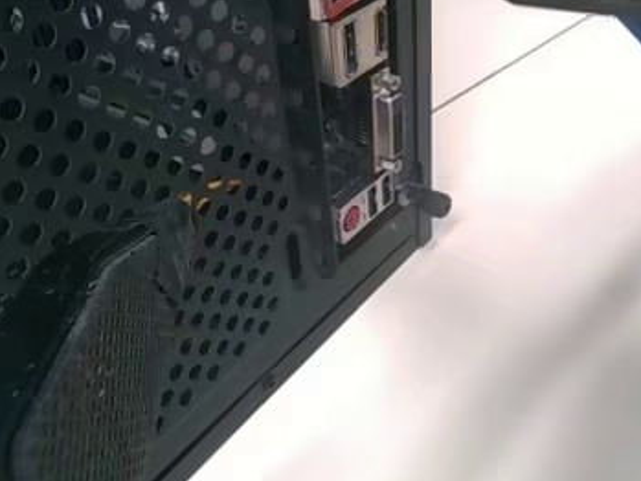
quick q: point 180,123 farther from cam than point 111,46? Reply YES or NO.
YES
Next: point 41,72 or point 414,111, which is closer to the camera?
Looks like point 41,72.
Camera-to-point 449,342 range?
Around 262 mm.
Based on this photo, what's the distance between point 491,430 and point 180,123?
They're about 138 mm apart.
